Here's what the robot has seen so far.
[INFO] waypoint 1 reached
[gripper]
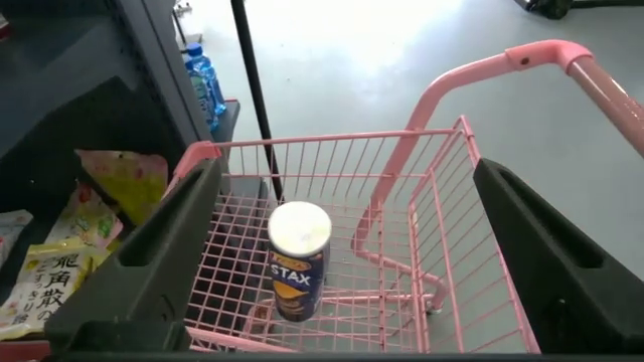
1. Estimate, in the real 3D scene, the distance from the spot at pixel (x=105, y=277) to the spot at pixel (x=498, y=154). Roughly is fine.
155 cm
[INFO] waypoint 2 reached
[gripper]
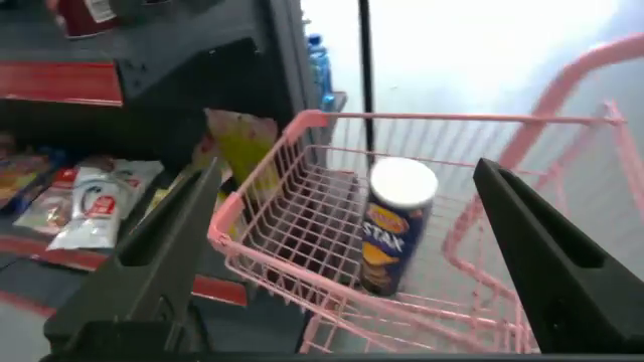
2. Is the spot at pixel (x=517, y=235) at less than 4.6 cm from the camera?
No
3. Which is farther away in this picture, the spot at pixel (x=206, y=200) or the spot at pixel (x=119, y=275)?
The spot at pixel (x=206, y=200)
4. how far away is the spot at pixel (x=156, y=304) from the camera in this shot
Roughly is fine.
7 cm
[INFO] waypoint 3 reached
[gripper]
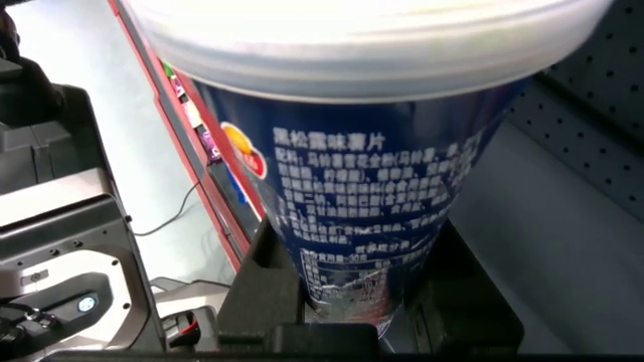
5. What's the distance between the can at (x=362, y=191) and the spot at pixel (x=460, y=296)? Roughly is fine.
5 cm
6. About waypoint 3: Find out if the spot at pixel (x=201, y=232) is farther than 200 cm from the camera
No
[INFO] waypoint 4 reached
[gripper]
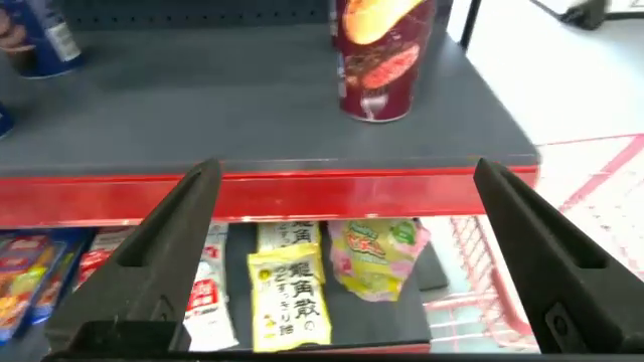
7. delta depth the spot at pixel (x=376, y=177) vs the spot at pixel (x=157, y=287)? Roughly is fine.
17 cm
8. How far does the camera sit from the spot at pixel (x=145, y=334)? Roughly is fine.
6 cm
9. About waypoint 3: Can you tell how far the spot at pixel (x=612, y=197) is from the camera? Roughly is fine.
31 cm
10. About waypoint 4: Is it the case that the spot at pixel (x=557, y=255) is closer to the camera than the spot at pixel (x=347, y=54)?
Yes
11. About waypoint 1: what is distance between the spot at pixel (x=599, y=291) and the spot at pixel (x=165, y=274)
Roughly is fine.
10 cm
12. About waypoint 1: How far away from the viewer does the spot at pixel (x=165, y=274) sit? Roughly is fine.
8 cm
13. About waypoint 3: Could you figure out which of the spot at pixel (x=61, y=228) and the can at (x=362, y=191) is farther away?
The spot at pixel (x=61, y=228)
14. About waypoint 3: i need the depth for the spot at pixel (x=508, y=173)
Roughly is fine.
34 cm
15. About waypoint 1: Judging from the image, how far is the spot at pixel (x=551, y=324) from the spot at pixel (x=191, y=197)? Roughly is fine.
10 cm
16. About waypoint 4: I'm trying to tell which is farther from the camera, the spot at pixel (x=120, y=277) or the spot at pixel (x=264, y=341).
The spot at pixel (x=264, y=341)
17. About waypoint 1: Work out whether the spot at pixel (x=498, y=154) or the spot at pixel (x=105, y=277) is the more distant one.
The spot at pixel (x=498, y=154)
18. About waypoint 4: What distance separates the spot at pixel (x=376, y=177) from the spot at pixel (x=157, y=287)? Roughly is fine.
19 cm
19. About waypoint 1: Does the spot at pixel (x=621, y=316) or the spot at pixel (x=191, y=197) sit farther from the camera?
The spot at pixel (x=191, y=197)
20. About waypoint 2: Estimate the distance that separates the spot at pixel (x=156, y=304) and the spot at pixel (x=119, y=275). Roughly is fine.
1 cm
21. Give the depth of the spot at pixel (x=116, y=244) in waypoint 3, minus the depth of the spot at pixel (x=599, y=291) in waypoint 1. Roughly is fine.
35 cm
